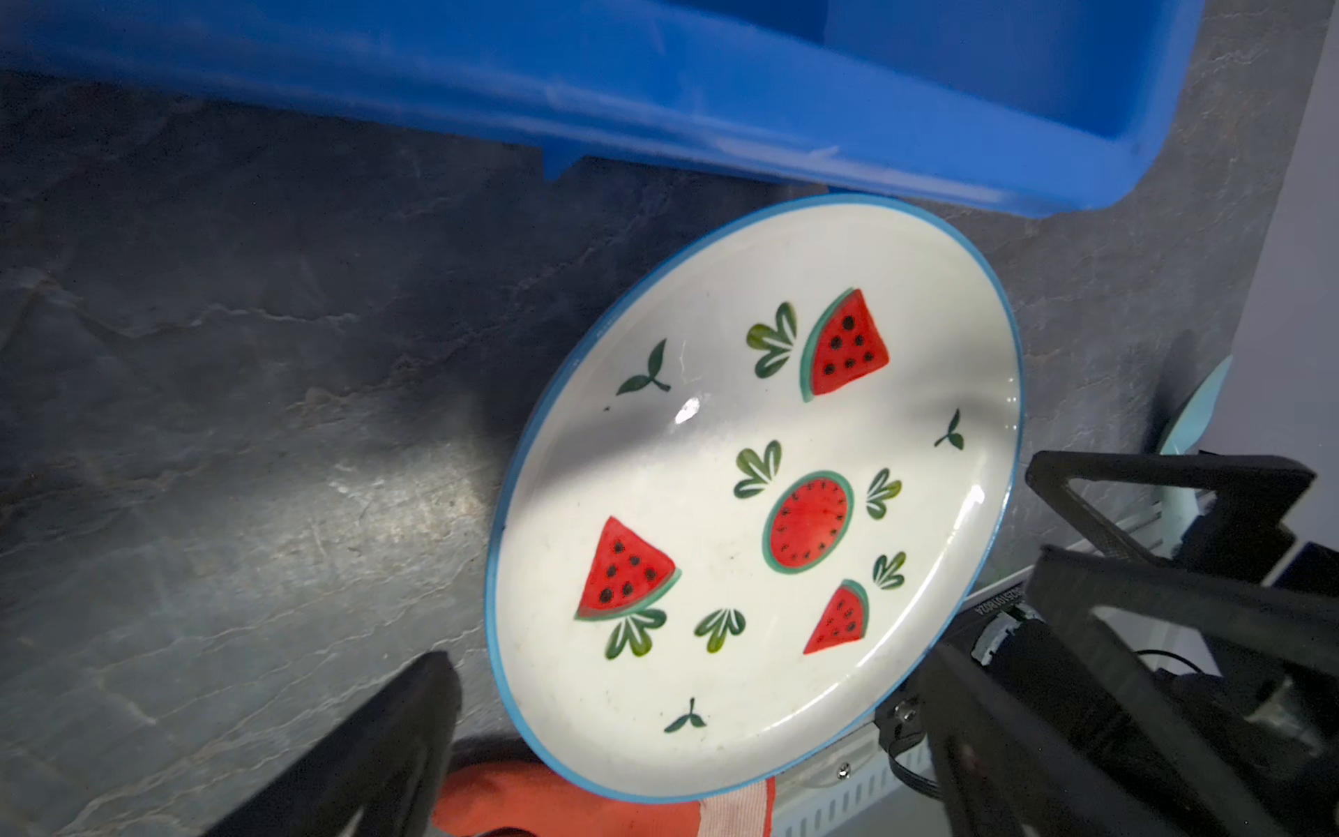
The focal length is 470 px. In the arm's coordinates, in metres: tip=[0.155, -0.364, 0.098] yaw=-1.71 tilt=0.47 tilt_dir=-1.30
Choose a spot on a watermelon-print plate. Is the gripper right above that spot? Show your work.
Watermelon-print plate: pixel (760, 478)
Where the gripper would land: (597, 548)
Error right in the picture ≈ 0.057 m
Error up in the picture ≈ 0.011 m
Picture right, in the arm's axes = (cos(yaw), sin(yaw)) = (cos(-1.71), sin(-1.71)) = (-0.139, -0.990)
Picture up, in the arm's axes = (-sin(yaw), cos(yaw)) = (0.990, -0.139)
Move = error right × picture right + error up × picture up = 0.057 × (-0.139, -0.990) + 0.011 × (0.990, -0.139) = (0.003, -0.058) m
Goal = tip + move = (0.155, -0.364) + (0.003, -0.058) = (0.158, -0.422) m
Distance to move = √(0.003² + (-0.058)²) = 0.058 m
Lined up (within 0.02 m)? 0.058 ≥ 0.02, so no
